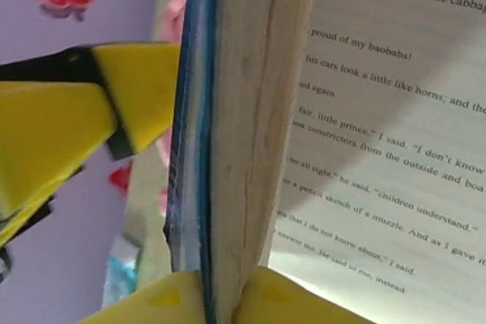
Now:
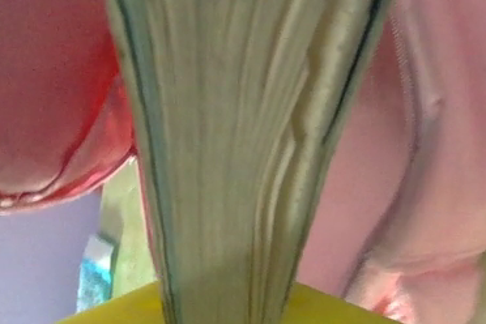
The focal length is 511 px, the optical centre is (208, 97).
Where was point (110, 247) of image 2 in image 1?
[135, 249]
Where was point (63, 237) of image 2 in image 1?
[90, 233]
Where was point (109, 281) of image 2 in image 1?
[133, 278]
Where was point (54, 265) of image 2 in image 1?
[81, 258]
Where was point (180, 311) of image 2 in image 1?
on the gripper
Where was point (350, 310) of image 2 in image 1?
on the gripper
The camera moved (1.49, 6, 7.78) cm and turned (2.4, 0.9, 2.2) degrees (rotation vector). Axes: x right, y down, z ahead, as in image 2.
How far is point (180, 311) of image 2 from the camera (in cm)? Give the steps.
Match in image 1: it moves with the camera, so can't triangulate
Estimated depth ≈ 5.7 cm
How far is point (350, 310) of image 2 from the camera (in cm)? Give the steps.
Match in image 1: it moves with the camera, so can't triangulate
Estimated depth ≈ 7.4 cm
